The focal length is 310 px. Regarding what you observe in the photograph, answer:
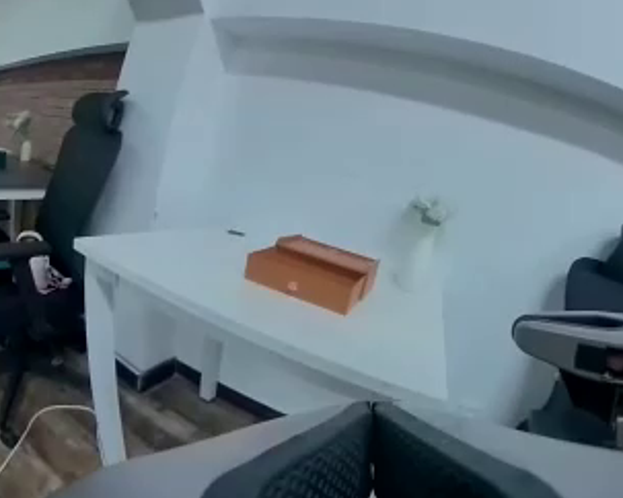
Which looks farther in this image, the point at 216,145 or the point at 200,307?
the point at 216,145

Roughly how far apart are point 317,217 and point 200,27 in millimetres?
858

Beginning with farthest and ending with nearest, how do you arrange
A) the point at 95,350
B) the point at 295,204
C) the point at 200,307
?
the point at 295,204 → the point at 95,350 → the point at 200,307

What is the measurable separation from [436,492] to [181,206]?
135.1cm

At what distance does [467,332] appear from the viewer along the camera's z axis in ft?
3.075

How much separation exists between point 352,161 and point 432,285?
503mm

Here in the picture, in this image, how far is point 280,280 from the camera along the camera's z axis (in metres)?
0.667

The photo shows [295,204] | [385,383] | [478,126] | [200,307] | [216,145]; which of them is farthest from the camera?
[216,145]

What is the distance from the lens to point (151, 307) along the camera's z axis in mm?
1294

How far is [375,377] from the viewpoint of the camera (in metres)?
0.421

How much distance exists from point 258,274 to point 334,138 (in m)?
0.617

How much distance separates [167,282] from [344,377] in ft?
1.238

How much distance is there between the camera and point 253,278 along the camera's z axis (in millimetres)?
694

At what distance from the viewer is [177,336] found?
1.445 metres

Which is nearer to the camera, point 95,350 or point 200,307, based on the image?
point 200,307

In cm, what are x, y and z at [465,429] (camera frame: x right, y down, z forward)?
(4.5, 5.5, 7.8)

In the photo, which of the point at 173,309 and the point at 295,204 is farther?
the point at 295,204

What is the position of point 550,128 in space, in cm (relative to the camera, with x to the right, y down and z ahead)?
(74.6, -39.9, 77.6)

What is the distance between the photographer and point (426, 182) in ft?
3.132

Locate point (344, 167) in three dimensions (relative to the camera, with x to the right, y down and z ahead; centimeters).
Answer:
(11.0, -28.5, 106.2)

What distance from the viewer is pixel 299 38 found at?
107.3 cm

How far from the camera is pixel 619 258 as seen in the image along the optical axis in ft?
2.111

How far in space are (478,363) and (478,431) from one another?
1056 mm
